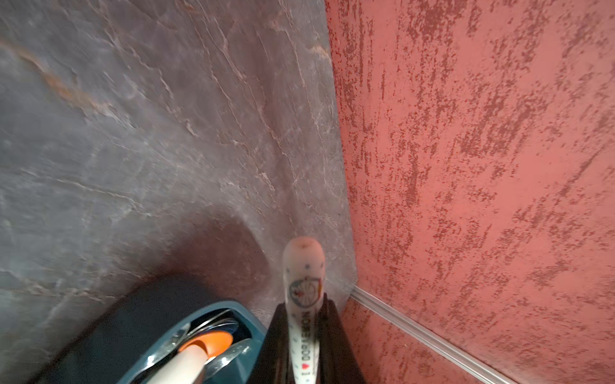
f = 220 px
Input: In this image, is the surface at (358,90) over 0.64 m away from the camera?
Output: No
Input: Depth of the surface at (280,78) from the viewer? Tell me briefly.
Output: 0.227 m, roughly.
Input: Give the depth of the surface at (300,219) relative to the camera. Tell me briefly.
Output: Looks like 0.339 m.
Input: Say which is nearer to the lens: the surface at (237,281) or the surface at (190,230). Tell me briefly.
Output: Should be the surface at (190,230).
Input: Camera-to-surface at (111,175) range? Tell me briefly.
Output: Depth: 0.139 m.
Input: What's the depth of the surface at (331,345) in this frame? Tell me briefly.
Output: 0.068 m, roughly.
